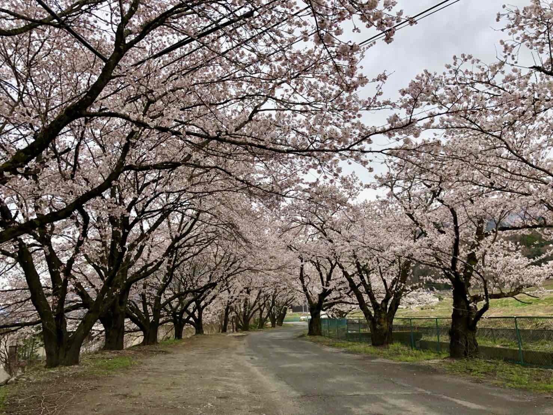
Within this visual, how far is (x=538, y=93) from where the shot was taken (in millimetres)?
6371

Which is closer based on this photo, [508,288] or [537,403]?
[537,403]

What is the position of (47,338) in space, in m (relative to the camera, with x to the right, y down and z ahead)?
(-5.74, 3.29, 9.75)

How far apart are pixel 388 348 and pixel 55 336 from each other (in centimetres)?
1213

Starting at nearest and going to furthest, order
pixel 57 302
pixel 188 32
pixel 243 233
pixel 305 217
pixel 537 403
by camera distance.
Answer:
pixel 188 32 < pixel 537 403 < pixel 57 302 < pixel 305 217 < pixel 243 233

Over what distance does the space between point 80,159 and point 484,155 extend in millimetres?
10889

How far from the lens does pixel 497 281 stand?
1175 centimetres

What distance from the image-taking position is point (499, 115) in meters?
7.05

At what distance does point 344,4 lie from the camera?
4.41 meters

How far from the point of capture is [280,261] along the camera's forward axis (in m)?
25.8

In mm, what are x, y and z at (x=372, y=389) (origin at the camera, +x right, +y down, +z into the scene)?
(2044, 3854, 8250)

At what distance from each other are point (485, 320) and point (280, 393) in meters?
10.2

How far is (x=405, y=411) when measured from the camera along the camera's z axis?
636 centimetres

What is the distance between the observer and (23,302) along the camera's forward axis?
13.2 meters

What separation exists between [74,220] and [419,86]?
374 inches

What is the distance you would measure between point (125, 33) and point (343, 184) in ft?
14.1

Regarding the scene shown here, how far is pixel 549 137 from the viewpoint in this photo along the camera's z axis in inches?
313

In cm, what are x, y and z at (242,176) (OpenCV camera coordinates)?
(-93, -83, 1054)

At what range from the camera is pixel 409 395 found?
7582 millimetres

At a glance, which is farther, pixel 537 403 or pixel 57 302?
pixel 57 302

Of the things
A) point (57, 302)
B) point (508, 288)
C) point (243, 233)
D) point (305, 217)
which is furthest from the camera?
point (243, 233)

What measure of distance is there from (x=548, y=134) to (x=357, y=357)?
32.6ft

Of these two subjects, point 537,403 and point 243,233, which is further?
point 243,233
